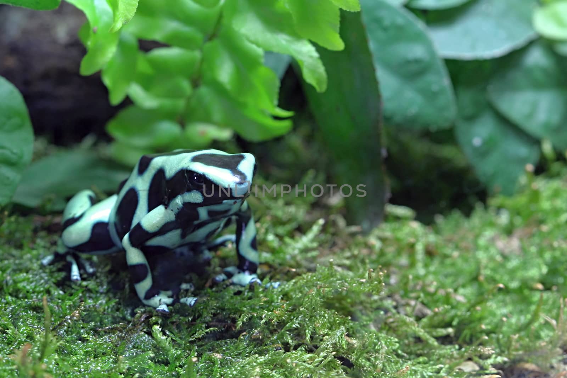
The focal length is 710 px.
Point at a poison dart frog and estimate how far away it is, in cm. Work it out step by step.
Pixel: (166, 221)
Edge pixels: (44, 258), (248, 195)
Size in pixels = √((248 − 44)² + (258 − 195)²) = 214 px
Physical size ≈ 3.2 cm
Depth = focal length × physical size / size in pixels = 710 × 3.2 / 214 = 10.6 cm
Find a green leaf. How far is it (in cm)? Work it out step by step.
Pixel: (353, 122)
Edge pixels: (343, 13), (365, 229)
Size in pixels = √((365 − 343)² + (229 − 13)²) = 217 px
Physical size ≈ 4.1 cm
Depth = focal length × physical size / size in pixels = 710 × 4.1 / 217 = 13.4 cm
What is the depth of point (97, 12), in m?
0.11
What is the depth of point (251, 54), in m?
0.12
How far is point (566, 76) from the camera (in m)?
0.17
